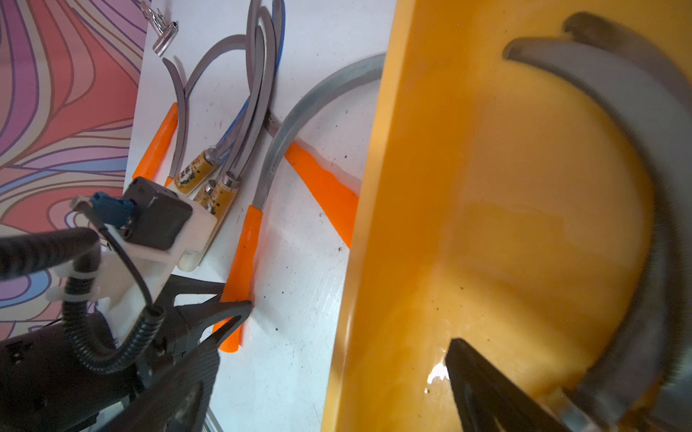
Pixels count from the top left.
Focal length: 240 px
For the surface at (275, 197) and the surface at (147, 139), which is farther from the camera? surface at (147, 139)
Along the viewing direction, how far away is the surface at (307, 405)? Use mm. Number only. 202
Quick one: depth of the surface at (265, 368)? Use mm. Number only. 232
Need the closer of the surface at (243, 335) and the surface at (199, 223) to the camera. surface at (199, 223)
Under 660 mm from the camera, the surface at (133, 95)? yes
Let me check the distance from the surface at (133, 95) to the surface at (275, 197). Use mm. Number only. 458
